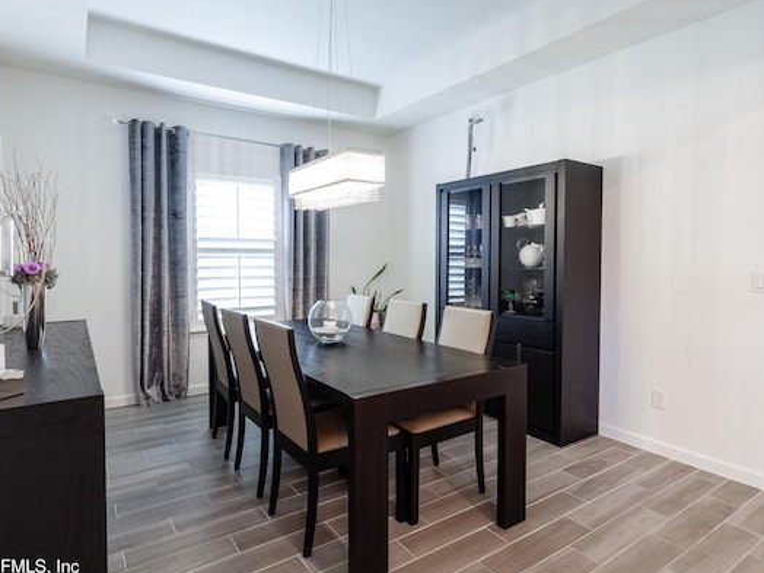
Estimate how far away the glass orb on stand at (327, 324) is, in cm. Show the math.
Edge pixels: (307, 322), (352, 322)
Actual span ≈ 27.2 cm
Span in the image = 352 - 307 = 45 px
Focal length ≈ 480 px
Distance from the camera = focal length * actual span / span in the image = 480 * 27.2 / 45 = 290.1 cm
